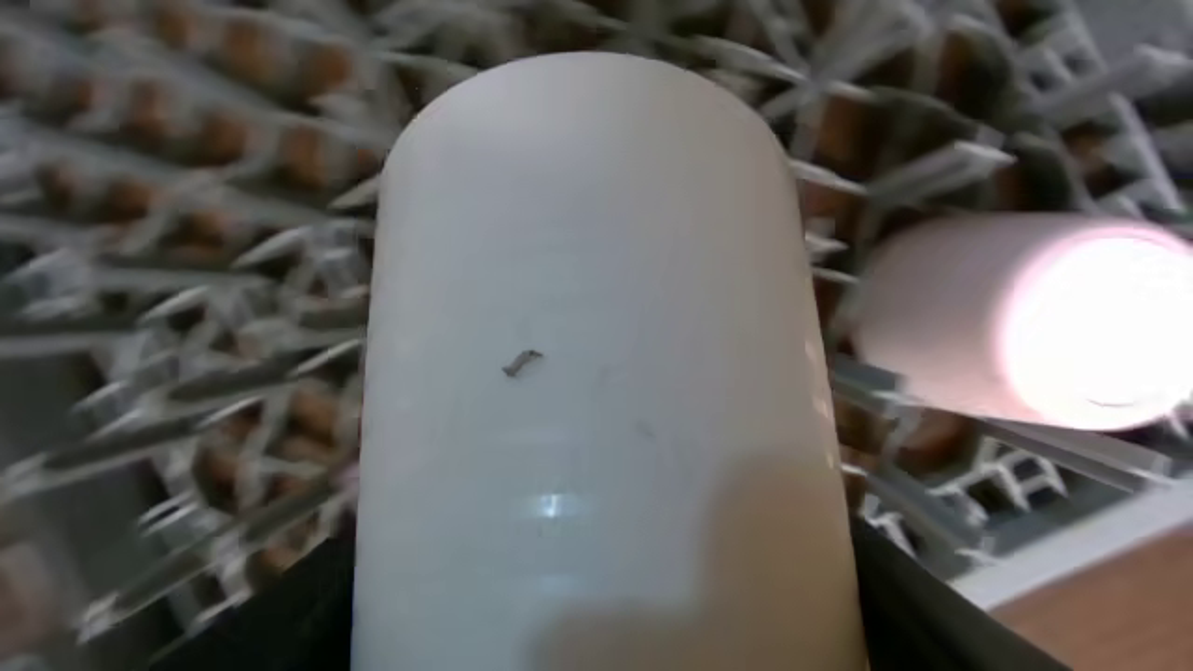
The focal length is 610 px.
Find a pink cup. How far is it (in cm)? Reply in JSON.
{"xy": [1026, 317], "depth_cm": 16.1}
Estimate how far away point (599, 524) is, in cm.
6.2
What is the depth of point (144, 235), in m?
0.273
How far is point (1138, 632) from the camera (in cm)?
26.3
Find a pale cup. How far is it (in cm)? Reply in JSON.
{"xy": [597, 375], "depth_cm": 6.7}
